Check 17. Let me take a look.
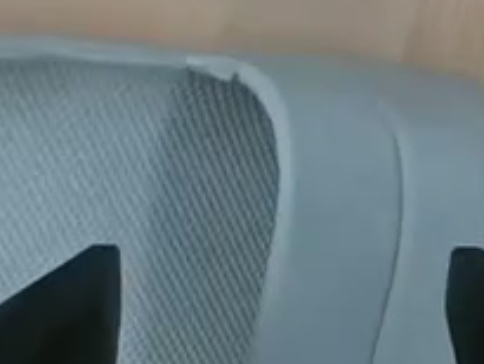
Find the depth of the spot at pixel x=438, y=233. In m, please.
The spot at pixel x=438, y=233 has a depth from the camera of 0.134 meters.
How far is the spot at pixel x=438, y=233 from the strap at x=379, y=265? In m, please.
Taking depth into account, the spot at pixel x=438, y=233 and the strap at x=379, y=265 are 0.013 meters apart.
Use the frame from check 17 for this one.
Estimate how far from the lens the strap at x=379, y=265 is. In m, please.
The strap at x=379, y=265 lies at roughly 0.130 meters from the camera.
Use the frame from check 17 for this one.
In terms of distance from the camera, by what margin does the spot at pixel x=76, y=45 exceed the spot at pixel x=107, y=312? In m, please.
Compared with the spot at pixel x=107, y=312, the spot at pixel x=76, y=45 is farther from the lens by 0.055 meters.
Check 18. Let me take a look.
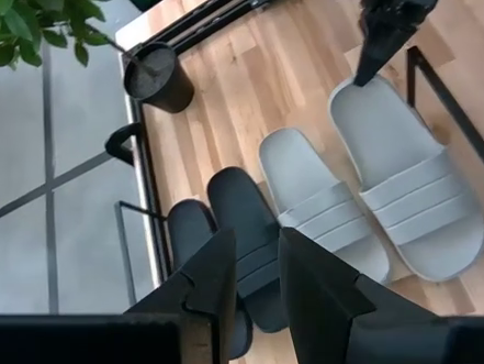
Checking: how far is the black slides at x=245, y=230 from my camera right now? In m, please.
The range from the camera to the black slides at x=245, y=230 is 0.512 meters.
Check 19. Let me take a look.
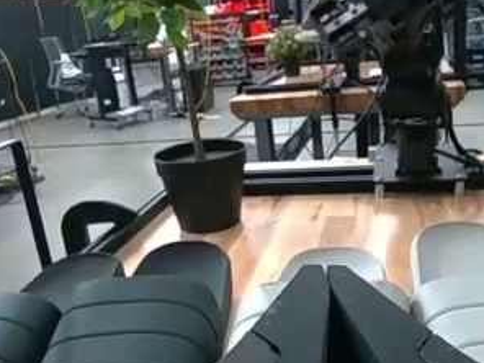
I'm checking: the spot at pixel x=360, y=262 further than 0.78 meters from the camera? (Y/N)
N
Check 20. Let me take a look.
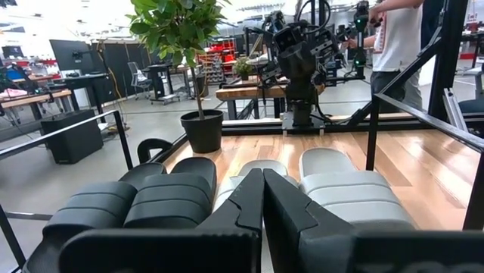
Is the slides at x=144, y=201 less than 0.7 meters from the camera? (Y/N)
Y
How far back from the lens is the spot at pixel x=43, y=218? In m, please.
The spot at pixel x=43, y=218 appears at a camera distance of 2.065 meters.
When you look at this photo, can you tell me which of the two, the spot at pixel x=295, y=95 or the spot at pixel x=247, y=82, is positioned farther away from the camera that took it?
Of the two, the spot at pixel x=295, y=95 and the spot at pixel x=247, y=82, the farther is the spot at pixel x=247, y=82.
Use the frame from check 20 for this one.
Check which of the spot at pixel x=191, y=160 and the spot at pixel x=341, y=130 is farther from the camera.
As for the spot at pixel x=191, y=160 and the spot at pixel x=341, y=130, the farther away is the spot at pixel x=341, y=130.
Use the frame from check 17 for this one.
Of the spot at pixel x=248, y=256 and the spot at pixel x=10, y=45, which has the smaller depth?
Measured from the camera, the closer of the spot at pixel x=248, y=256 and the spot at pixel x=10, y=45 is the spot at pixel x=10, y=45.
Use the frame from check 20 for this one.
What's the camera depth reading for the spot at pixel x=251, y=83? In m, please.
Looking through the camera, the spot at pixel x=251, y=83 is about 2.035 meters away.
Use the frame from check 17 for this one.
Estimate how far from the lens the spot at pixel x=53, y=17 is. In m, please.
The camera sees the spot at pixel x=53, y=17 at a depth of 0.156 meters.
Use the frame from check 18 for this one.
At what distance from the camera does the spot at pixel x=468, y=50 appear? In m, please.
The spot at pixel x=468, y=50 lies at roughly 0.532 meters from the camera.
